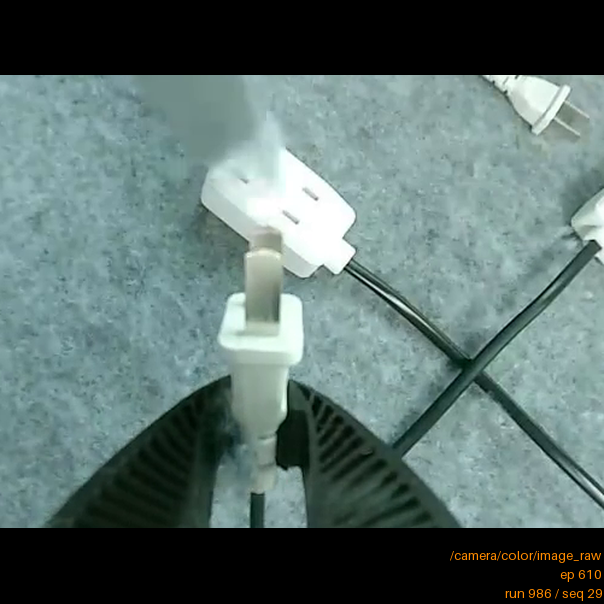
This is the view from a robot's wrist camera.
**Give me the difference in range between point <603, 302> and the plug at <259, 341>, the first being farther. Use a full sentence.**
The depth of point <603, 302> exceeds that of the plug at <259, 341> by 13.0 cm.

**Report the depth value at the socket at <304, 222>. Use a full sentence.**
The socket at <304, 222> sits 18.2 cm from the camera.

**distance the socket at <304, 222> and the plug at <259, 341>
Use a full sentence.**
Measured point to point, the socket at <304, 222> and the plug at <259, 341> are 9.1 cm apart.

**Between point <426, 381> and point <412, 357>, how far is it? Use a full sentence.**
The distance separating point <412, 357> and point <426, 381> is roughly 1.0 cm.

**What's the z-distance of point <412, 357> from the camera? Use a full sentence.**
From the lens, point <412, 357> is about 19.7 cm away.

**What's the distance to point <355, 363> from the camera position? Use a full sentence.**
As far as I can tell, point <355, 363> is 19.1 cm from the camera.

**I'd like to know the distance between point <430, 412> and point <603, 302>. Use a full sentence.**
A string stretched from point <430, 412> to point <603, 302> would measure 9.9 cm.

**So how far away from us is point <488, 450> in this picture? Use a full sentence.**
Point <488, 450> appears at a camera distance of 19.3 cm.

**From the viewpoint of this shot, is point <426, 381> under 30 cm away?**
yes

